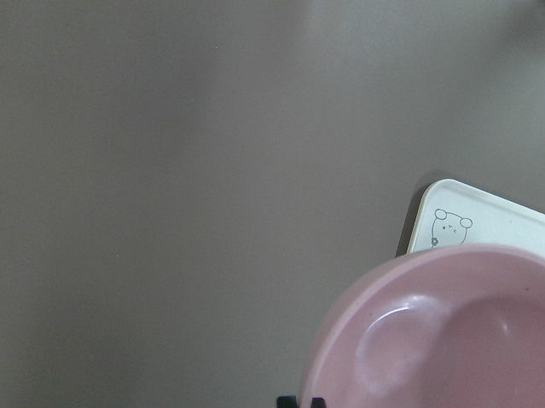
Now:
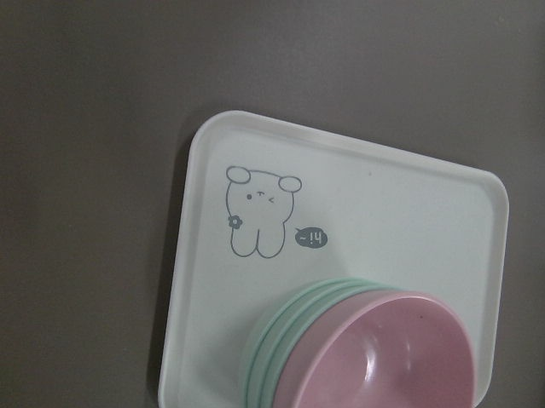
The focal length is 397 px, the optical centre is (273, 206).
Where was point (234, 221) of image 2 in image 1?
[434, 241]
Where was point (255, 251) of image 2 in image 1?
hidden
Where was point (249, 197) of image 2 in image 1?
[444, 228]
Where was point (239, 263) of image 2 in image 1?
hidden
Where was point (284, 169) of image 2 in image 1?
[464, 214]
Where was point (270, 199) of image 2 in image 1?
[454, 230]
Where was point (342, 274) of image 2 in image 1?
hidden
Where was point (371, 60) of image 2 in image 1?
[523, 150]
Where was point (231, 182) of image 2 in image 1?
[436, 218]
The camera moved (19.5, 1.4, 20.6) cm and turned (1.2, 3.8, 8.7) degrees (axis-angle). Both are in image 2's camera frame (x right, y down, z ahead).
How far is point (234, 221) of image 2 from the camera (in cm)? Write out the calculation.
Same point in image 1: (434, 241)
Lens distortion: small
Corrected for the turn = (434, 241) rotated by (-1.2, -3.8, -8.7) degrees = (408, 226)
Disparity in x = 408 - 234 = 174 px
Pixels from centre = 408 - 273 = 135 px
Depth = (focal length × move right - pixels from centre × move ahead) / disparity = (397 × 19.5 - 135 × 20.6) / 174 = (7741.5 - 2781) / 174 = 4960.5 / 174 = 28.5 cm
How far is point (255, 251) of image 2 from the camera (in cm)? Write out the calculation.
Same point in image 1: hidden, so can't triangulate
Estimated depth ≈ 29.1 cm
